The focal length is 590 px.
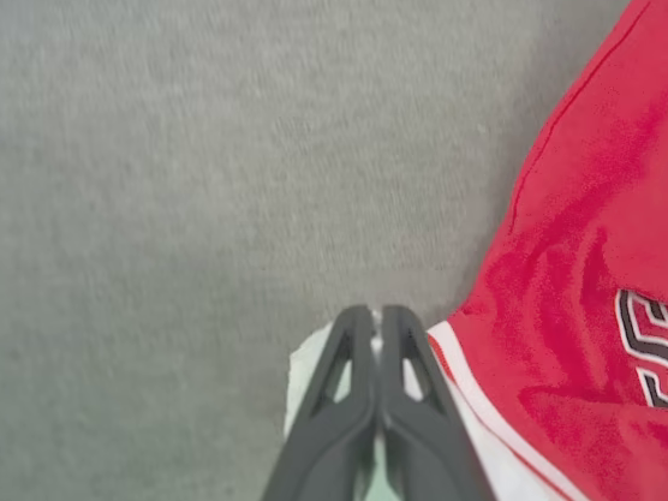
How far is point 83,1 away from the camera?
251 millimetres

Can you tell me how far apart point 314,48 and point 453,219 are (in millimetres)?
97

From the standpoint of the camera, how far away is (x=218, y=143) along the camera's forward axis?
23.7 centimetres

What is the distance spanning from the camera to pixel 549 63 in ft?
0.899

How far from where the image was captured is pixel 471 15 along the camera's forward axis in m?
0.277

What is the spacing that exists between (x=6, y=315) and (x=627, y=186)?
241mm

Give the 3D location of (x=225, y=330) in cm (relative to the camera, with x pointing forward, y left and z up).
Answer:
(21.7, 3.9, -2.9)

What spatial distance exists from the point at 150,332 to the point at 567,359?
150 mm

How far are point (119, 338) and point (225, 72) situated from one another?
11.4cm

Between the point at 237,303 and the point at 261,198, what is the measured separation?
0.137 ft

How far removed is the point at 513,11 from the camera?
0.926ft

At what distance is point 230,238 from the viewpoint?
226mm

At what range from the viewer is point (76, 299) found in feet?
0.700

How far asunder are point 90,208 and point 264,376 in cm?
8.9

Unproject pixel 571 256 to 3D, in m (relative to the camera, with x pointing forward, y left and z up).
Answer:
(0.229, -0.095, -0.003)

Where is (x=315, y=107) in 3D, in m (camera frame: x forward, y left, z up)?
(0.248, 0.008, 0.060)

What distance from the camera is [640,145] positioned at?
0.242 meters

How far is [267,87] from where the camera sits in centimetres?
24.8
